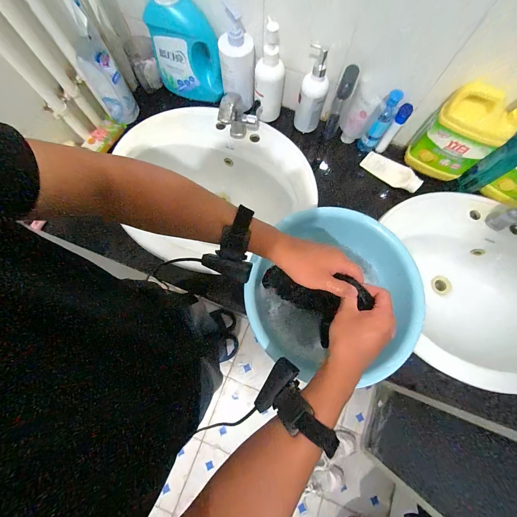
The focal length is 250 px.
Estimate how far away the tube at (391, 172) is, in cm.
67.2
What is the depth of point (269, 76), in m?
0.589
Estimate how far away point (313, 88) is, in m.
0.592
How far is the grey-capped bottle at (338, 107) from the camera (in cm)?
62.1
